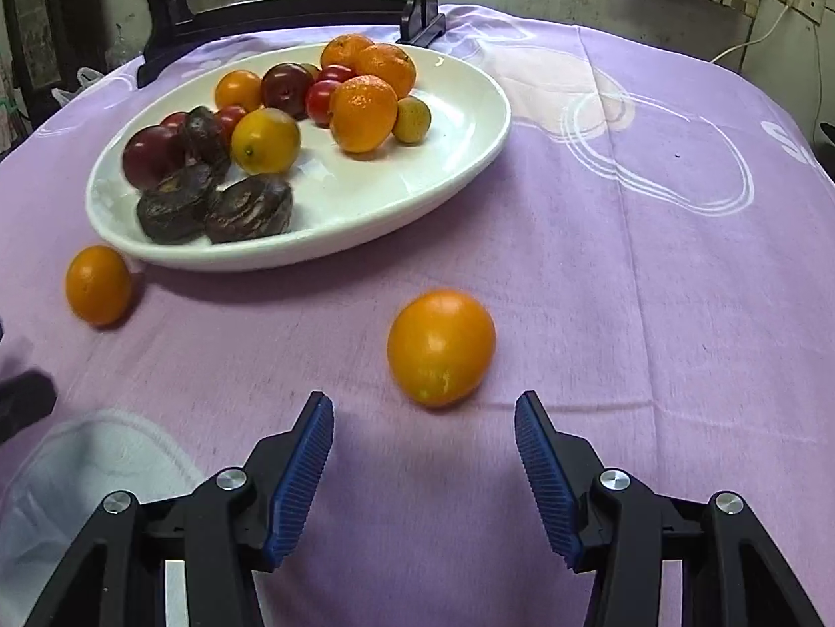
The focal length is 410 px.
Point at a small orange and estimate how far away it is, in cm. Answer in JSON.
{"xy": [443, 337], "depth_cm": 12.2}
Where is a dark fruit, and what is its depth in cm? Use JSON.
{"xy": [154, 153], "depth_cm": 17.9}
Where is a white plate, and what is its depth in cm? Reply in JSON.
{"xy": [347, 201], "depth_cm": 19.3}
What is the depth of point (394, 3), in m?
0.332
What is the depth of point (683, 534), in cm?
6.2
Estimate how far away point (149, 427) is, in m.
0.124
